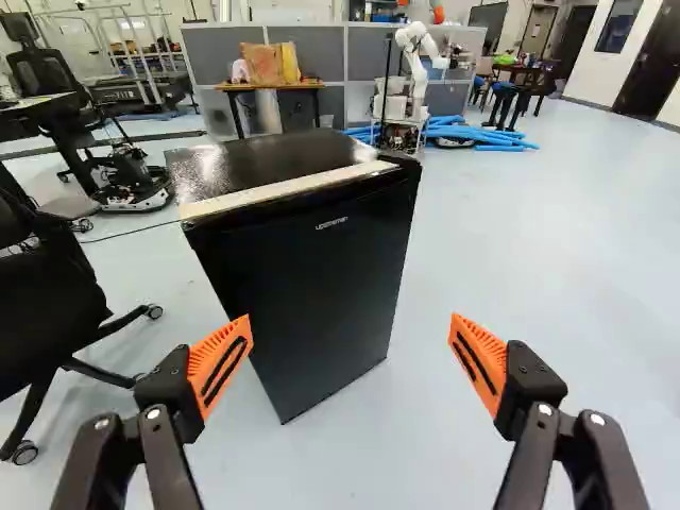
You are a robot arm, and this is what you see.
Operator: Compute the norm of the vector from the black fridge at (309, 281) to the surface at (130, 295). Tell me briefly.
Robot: About 4.5 feet, straight-line.
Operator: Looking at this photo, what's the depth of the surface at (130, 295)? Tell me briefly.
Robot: Roughly 4.4 feet from the viewpoint.
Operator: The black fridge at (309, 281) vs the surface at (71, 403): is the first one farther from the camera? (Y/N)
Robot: N
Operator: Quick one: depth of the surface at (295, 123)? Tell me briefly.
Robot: Depth: 10.3 feet.
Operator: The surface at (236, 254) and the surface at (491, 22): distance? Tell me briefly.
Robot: ~30.6 feet
